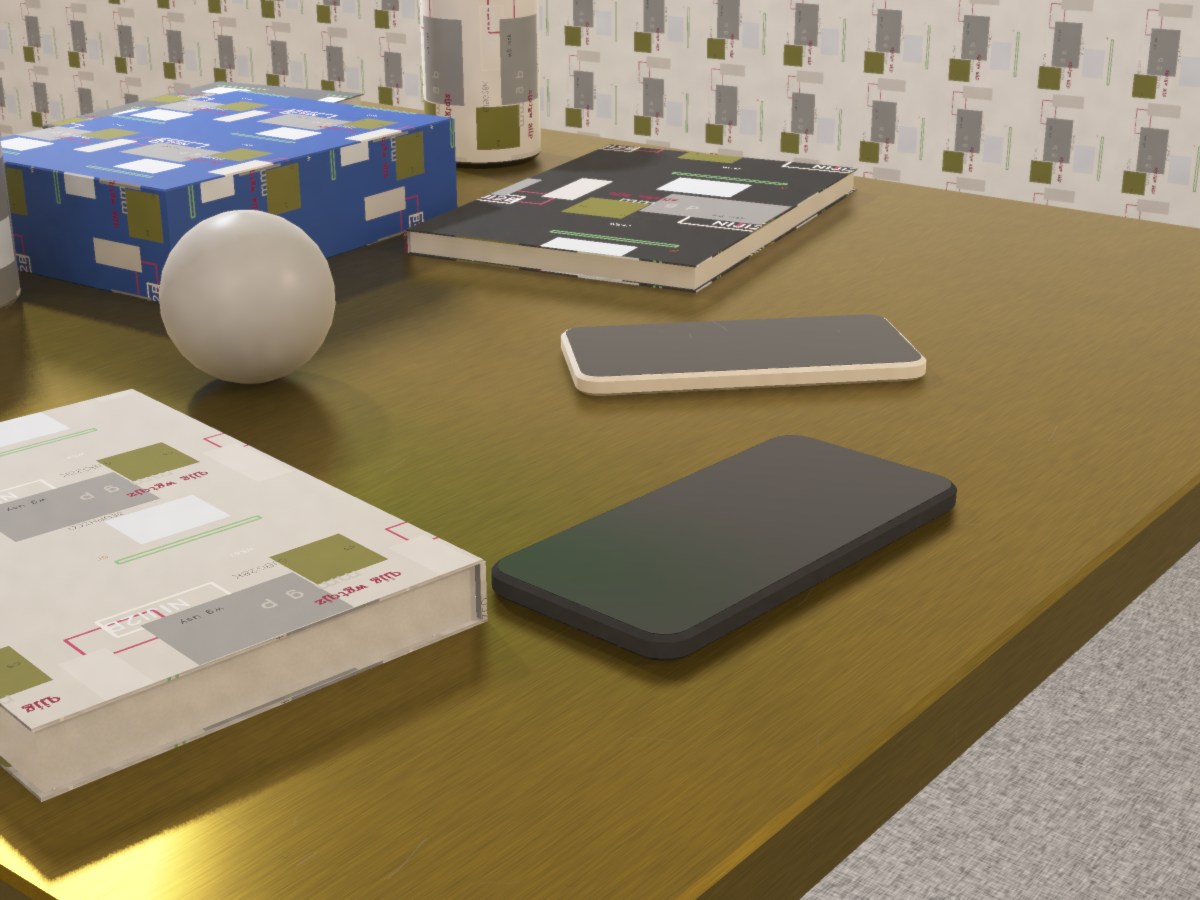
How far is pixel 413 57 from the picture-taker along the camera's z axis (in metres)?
4.465

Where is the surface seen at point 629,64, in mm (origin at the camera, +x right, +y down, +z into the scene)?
(70, -918, 4125)

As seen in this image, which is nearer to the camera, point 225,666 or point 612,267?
point 225,666

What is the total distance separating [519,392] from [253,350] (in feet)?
0.349

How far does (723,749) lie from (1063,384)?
322 millimetres

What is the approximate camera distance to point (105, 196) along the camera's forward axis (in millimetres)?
815

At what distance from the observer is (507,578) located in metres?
0.521

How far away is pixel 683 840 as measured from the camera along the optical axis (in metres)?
0.406

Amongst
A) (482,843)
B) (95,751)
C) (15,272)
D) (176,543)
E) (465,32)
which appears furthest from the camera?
(465,32)

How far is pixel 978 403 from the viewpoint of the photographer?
68.5 centimetres

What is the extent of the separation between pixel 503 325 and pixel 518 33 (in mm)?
346

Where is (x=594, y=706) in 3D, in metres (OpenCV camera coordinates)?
(-0.001, 0.069, 0.464)

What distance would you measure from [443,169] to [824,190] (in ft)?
0.706

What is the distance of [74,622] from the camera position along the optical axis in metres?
0.467

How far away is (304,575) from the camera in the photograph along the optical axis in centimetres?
49.3

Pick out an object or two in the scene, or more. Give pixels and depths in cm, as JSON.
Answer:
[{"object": "book", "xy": [188, 587], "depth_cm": 48.6}]

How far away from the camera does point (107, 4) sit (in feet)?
16.399

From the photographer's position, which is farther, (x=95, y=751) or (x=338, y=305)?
(x=338, y=305)
